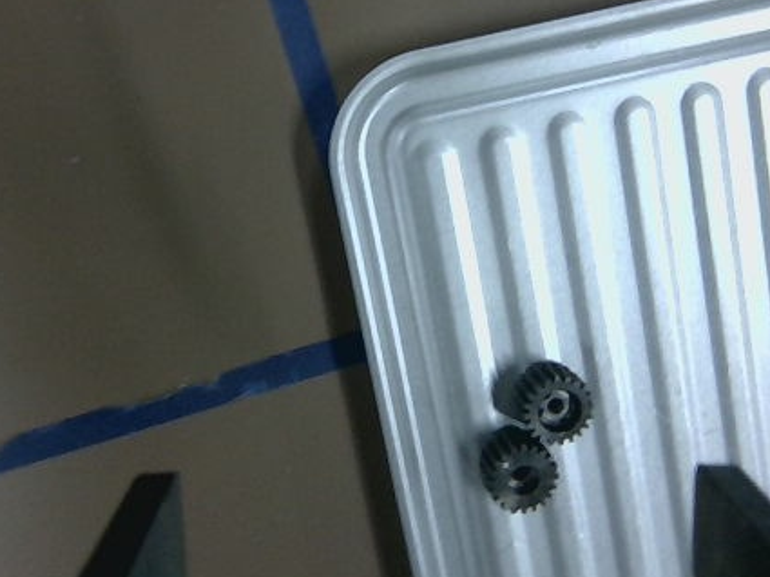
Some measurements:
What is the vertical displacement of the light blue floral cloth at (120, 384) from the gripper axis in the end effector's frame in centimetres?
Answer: light blue floral cloth not found
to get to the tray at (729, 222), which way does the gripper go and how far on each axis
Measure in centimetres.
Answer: 9.4 cm right; 3.6 cm up; 9.4 cm forward
